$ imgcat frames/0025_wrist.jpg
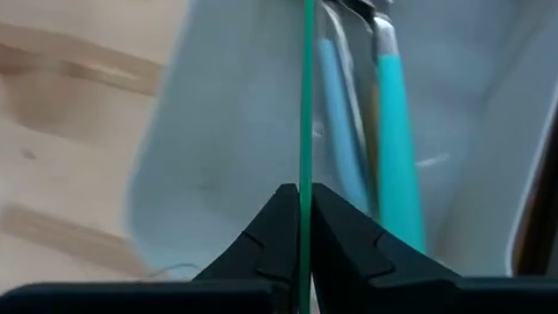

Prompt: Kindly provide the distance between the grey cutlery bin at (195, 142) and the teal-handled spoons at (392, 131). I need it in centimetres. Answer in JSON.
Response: {"result_cm": 10.6}

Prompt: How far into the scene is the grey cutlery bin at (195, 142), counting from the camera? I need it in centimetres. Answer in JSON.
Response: {"result_cm": 21.1}

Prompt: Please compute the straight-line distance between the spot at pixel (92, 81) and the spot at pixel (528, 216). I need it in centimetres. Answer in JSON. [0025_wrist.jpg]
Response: {"result_cm": 24.8}

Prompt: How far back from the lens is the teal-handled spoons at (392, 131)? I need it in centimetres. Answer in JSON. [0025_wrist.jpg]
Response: {"result_cm": 17.3}

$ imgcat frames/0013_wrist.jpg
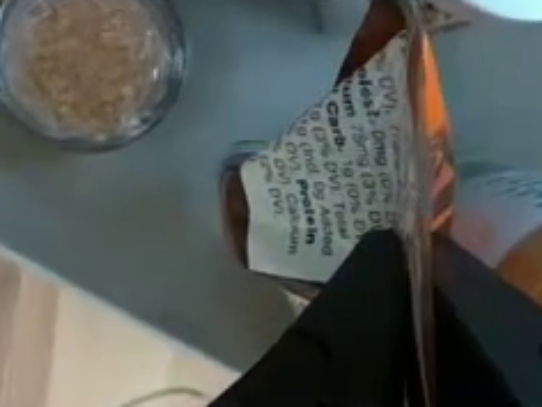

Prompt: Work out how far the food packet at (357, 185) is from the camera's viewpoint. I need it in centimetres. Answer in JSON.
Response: {"result_cm": 11.7}

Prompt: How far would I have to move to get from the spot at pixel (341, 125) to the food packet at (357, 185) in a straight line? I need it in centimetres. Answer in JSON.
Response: {"result_cm": 1.0}

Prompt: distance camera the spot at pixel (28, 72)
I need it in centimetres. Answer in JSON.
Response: {"result_cm": 14.2}

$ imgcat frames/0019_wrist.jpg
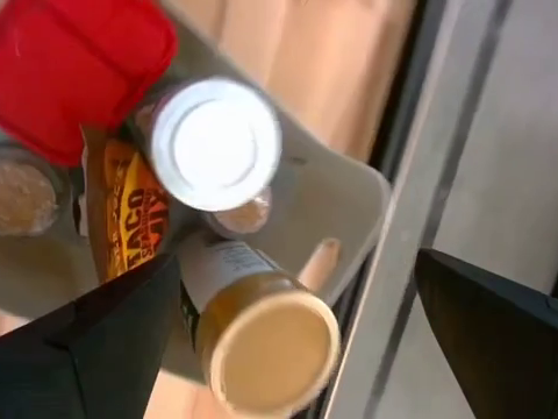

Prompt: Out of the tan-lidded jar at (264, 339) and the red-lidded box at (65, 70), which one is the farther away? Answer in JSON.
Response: {"result": "tan-lidded jar"}

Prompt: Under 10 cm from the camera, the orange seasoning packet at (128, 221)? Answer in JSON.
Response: {"result": false}

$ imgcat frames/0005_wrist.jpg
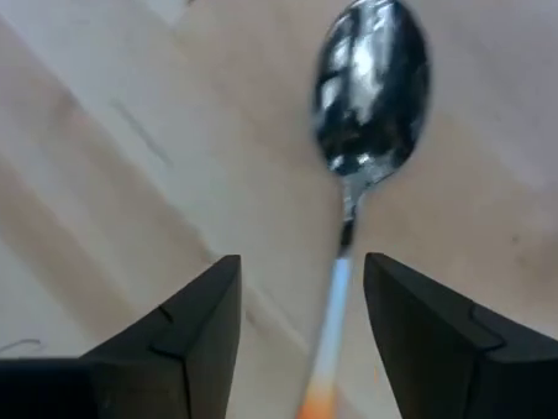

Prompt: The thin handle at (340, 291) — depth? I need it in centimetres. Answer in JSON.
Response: {"result_cm": 13.8}

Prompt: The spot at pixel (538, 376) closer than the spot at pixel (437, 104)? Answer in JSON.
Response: {"result": true}

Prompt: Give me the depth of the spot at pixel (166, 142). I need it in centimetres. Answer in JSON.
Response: {"result_cm": 14.8}

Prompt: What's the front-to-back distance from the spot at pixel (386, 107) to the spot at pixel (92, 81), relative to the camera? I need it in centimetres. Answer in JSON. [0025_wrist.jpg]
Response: {"result_cm": 4.3}

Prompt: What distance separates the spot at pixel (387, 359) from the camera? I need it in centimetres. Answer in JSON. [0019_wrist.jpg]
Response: {"result_cm": 35.2}

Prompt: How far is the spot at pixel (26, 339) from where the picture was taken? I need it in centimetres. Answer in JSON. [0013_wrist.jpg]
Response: {"result_cm": 21.5}

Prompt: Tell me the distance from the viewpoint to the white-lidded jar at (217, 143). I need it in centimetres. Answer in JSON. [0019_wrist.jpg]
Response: {"result_cm": 12.7}

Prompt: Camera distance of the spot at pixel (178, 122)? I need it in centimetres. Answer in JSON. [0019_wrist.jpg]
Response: {"result_cm": 12.0}

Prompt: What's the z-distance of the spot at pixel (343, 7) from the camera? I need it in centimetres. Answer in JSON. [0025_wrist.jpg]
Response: {"result_cm": 19.0}

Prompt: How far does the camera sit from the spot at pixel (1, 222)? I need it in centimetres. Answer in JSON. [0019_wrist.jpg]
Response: {"result_cm": 14.3}

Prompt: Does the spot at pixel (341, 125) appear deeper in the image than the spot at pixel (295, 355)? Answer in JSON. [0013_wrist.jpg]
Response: {"result": true}

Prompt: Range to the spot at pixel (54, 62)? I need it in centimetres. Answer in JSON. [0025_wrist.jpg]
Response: {"result_cm": 22.0}

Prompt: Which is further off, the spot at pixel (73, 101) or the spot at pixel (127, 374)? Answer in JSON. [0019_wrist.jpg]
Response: {"result": "spot at pixel (73, 101)"}

